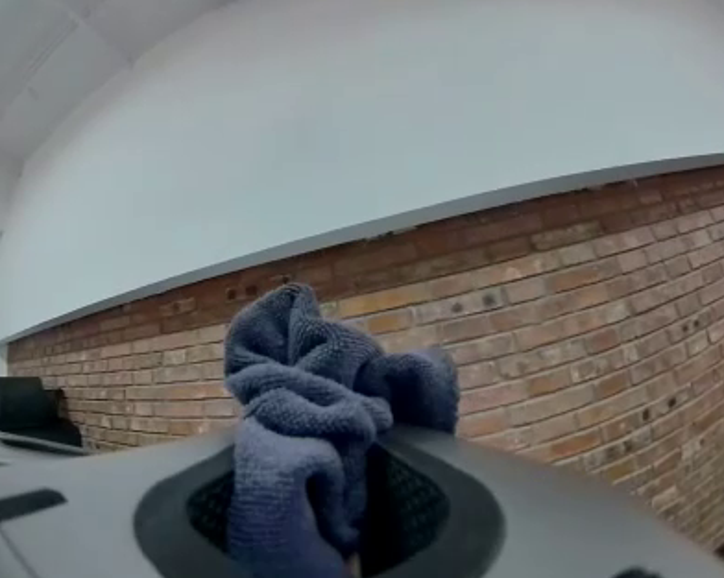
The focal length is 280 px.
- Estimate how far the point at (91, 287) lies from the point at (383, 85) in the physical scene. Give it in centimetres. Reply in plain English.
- As the crow flies, the point at (383, 85) to the point at (91, 287) is 127.9 centimetres.
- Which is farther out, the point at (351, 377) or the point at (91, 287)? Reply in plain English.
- Between the point at (351, 377) and the point at (91, 287), the object deeper in the scene is the point at (91, 287).
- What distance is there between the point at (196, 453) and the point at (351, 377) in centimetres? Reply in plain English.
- A string stretched from the point at (196, 453) to the point at (351, 377) would measure 5.2 centimetres.
